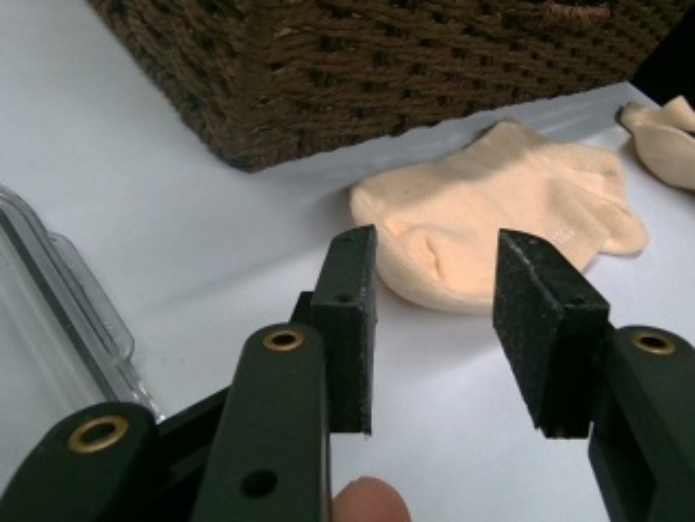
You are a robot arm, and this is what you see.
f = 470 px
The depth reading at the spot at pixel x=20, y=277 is 12.4 cm.
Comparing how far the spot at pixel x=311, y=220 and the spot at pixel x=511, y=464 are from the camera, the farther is the spot at pixel x=311, y=220.
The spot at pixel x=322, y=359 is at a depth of 6.9 cm.
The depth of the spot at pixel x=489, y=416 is 14.4 cm.
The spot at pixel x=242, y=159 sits 17.1 cm from the camera.
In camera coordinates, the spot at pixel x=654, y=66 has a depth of 39.8 cm.
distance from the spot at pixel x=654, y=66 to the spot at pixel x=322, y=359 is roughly 47.1 cm
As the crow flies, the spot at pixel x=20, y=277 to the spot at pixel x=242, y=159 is 7.5 cm.
